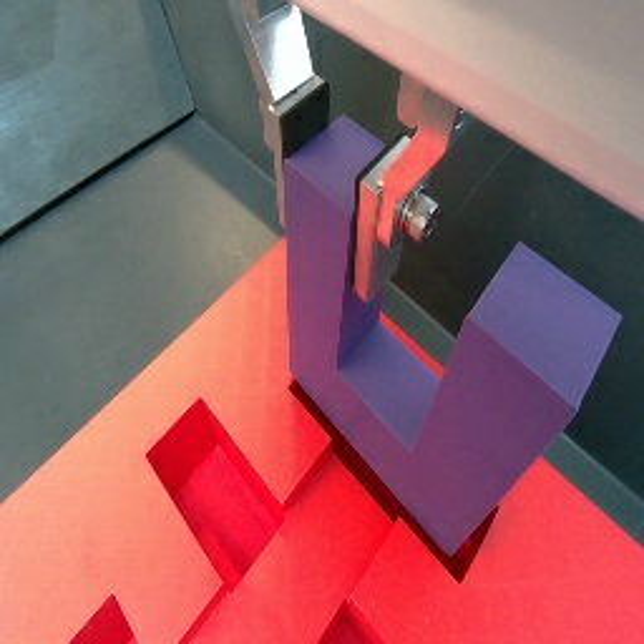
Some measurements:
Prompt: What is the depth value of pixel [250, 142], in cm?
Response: 36.7 centimeters

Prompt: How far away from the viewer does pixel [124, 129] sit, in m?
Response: 0.379 meters

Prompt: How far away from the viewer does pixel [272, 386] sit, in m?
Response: 0.207 meters

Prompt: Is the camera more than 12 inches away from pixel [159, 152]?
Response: yep

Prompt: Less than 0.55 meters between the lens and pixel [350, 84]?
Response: yep

